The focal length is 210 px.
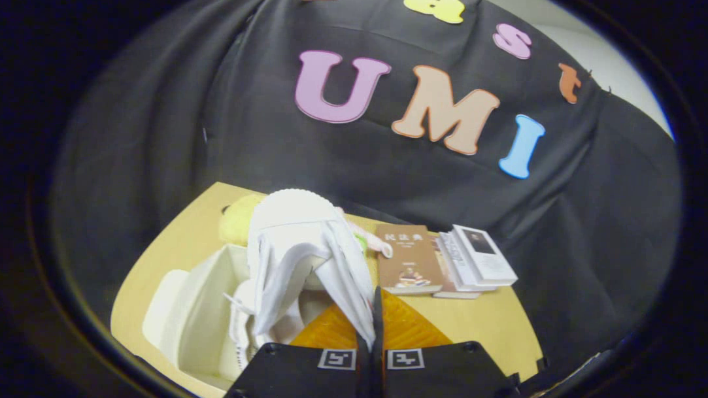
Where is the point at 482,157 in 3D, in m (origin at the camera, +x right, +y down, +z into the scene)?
(0.500, -0.195, 0.725)

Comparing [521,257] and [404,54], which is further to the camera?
[521,257]

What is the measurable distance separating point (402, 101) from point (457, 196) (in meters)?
0.49

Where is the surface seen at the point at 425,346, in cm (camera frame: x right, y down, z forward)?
(2.9, 7.2, 6.6)

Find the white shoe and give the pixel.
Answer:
(304, 253)

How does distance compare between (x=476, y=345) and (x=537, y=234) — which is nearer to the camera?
(x=476, y=345)

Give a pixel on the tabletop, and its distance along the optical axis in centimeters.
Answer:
(480, 322), 41.8 centimeters

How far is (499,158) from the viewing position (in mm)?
713

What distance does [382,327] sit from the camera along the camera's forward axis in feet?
0.29

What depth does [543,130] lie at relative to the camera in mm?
598

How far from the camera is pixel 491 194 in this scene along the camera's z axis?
0.80 meters

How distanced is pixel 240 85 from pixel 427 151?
77.3cm

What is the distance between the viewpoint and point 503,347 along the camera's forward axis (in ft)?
1.09

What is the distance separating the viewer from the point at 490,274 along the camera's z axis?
0.46 m

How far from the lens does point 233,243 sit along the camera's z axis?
1.350 ft

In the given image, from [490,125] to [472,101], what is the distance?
127 millimetres

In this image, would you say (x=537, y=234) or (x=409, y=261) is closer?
(x=409, y=261)

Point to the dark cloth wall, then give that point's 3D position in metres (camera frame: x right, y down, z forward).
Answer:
[408, 182], at (0.213, -0.078, 0.816)

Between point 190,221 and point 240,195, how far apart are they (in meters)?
0.22

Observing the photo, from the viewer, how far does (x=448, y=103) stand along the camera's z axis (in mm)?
633
